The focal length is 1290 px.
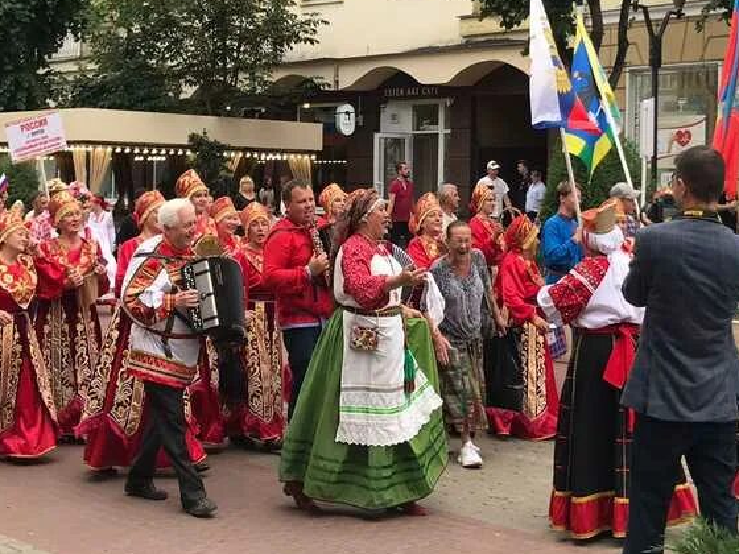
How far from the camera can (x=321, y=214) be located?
31.1 feet

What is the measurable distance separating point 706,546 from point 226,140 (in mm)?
25424

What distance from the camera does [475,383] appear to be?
9.41 metres

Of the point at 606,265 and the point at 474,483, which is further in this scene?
the point at 474,483

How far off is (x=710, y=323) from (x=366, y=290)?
251cm

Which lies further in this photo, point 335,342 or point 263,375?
point 263,375

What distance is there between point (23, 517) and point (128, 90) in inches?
886

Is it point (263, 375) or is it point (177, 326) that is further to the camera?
point (263, 375)

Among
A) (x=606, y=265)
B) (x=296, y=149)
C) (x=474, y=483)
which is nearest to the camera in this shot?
(x=606, y=265)

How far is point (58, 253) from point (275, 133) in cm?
1972

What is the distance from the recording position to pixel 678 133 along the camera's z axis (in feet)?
72.5

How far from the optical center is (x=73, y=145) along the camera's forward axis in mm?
25802

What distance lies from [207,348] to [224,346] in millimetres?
2028

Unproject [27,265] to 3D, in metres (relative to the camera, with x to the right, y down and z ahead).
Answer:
(-2.40, -0.08, 9.13)

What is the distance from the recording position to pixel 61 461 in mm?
9344

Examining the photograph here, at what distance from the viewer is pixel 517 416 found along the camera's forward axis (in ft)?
33.4

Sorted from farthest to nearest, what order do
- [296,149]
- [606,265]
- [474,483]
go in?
[296,149], [474,483], [606,265]

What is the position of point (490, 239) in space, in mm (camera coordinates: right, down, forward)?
(967, -301, 10330)

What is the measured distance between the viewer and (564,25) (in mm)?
17002

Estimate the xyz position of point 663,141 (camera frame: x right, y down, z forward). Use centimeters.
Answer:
(524, -241, 2292)

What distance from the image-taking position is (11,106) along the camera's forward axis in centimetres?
3172

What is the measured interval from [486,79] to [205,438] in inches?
730

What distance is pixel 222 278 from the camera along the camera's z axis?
7452mm
